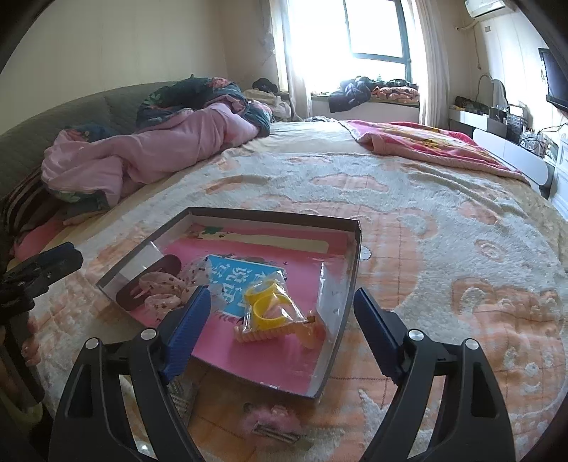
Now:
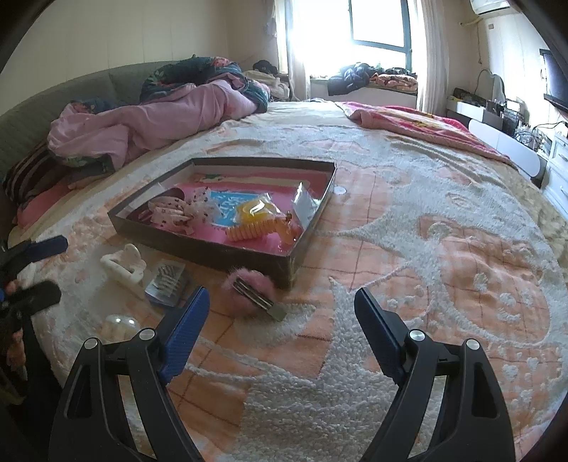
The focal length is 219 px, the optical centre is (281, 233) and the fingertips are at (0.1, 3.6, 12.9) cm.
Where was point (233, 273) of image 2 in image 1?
[252, 415]
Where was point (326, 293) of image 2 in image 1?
[355, 413]
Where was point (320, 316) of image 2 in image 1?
[349, 441]
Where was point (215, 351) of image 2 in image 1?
out of view
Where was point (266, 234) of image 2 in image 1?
[283, 335]
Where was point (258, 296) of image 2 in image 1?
[282, 434]
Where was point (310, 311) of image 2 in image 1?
[339, 436]
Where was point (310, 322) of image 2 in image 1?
[339, 448]
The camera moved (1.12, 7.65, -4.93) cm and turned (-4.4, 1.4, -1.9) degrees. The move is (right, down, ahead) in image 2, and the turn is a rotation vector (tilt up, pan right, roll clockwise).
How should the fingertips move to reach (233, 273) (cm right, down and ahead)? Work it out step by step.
Same point in image 1: (252, 415)
Lens distortion: too large to triangulate
Depth ≈ 15.9 cm
Right of the camera = (x - centre x) · depth / focal length = (233 - 281) · 15.9 / 219 = -3.5 cm
Down from the camera = (y - centre y) · depth / focal length = (273 - 233) · 15.9 / 219 = 2.9 cm
Offset = (right, down, depth) - fingertips = (-3.5, 2.9, 15.9) - (0.1, 3.6, 12.9) = (-3.6, -0.7, 3.0) cm
Between the fingers? no
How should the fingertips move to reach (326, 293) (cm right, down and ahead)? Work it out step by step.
Same point in image 1: (355, 413)
Lens distortion: too large to triangulate
Depth ≈ 17.4 cm
Right of the camera ≈ 3.7 cm
Down from the camera ≈ 5.0 cm
Offset = (right, down, depth) - fingertips = (3.7, 5.0, 17.4) - (0.1, 3.6, 12.9) = (3.6, 1.4, 4.5) cm
Between the fingers? no
